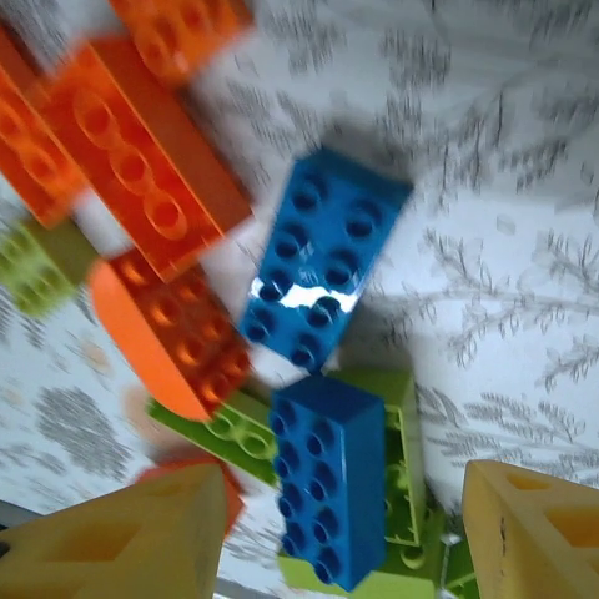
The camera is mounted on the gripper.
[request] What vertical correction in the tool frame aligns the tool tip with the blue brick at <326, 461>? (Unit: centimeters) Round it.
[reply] down by 3 cm
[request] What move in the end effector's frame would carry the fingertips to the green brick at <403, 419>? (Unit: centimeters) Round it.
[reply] right by 2 cm, down by 3 cm, forward by 5 cm
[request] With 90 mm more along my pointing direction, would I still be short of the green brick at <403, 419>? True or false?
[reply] false
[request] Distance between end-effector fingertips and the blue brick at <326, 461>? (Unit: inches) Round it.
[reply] 2 in
